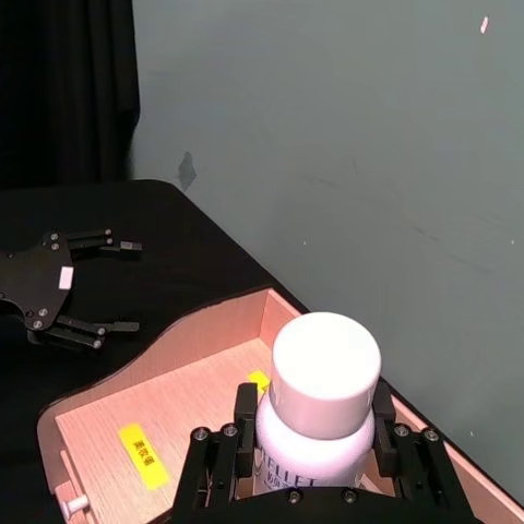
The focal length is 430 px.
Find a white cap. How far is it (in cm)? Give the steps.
Position in the image: (325, 357)
Opposite edges: (319, 437), (331, 314)
Size in the image = √((331 − 319)² + (437 − 314)²) = 124 px
Real size ≈ 3.9 cm
Depth = focal length × real size / size in the image = 430 × 3.9 / 124 = 13.5 cm
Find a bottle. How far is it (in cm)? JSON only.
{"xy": [313, 412], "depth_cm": 12.6}
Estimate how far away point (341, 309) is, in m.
0.550
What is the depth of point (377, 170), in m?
0.458
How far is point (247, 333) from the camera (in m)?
0.378
